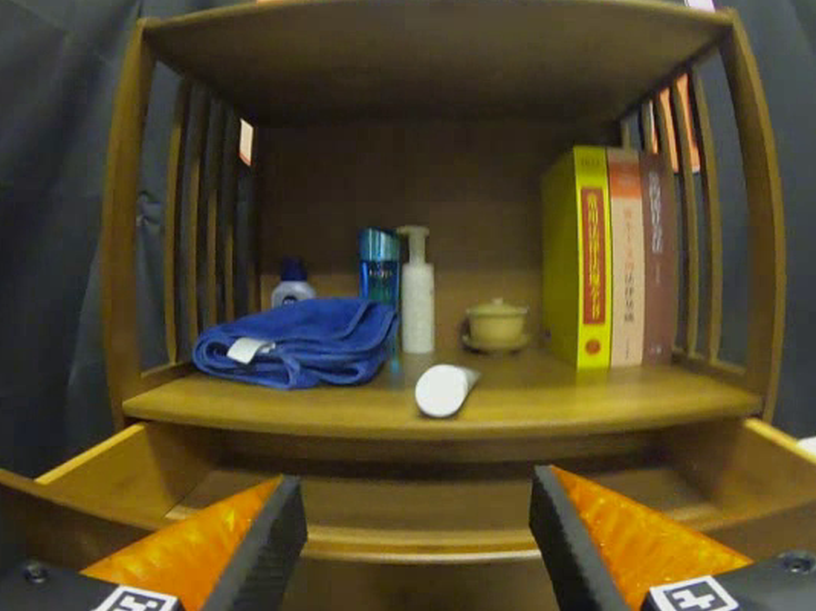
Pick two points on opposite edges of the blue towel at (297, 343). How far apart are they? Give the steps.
Actual span ≈ 20.5 cm
Opposite edges: (192, 351), (389, 337)
Span in pixels = √((389 − 192)² + (351 − 337)²) = 197 px
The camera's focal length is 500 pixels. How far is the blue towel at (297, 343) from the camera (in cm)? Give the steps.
Distance from the camera = focal length × actual span ÷ span in pixels = 500 × 20.5 ÷ 197 = 52.0 cm
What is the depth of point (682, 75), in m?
0.480
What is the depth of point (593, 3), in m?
0.360
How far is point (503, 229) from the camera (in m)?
0.716
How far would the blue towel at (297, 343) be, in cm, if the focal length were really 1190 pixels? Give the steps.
Distance from the camera = focal length × actual span ÷ span in pixels = 1190 × 20.5 ÷ 197 = 123.8 cm
